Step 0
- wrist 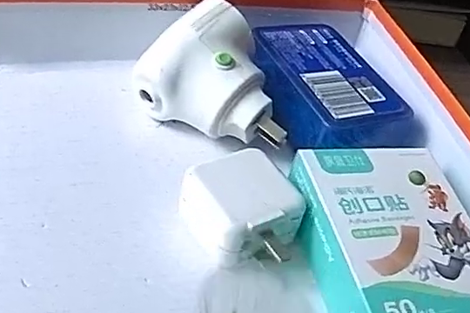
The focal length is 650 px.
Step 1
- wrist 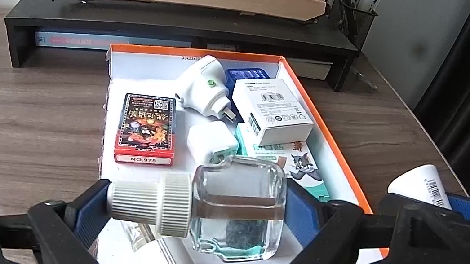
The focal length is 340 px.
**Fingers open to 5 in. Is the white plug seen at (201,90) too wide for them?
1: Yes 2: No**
2

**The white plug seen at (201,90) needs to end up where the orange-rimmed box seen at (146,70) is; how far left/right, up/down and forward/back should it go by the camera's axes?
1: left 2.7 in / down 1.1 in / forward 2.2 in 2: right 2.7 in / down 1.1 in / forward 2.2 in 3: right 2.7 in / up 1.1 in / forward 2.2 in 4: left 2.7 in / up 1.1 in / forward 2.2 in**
4

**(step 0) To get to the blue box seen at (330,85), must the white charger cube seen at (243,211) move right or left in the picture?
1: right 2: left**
1

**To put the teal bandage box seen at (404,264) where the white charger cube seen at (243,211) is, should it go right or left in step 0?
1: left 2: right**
1

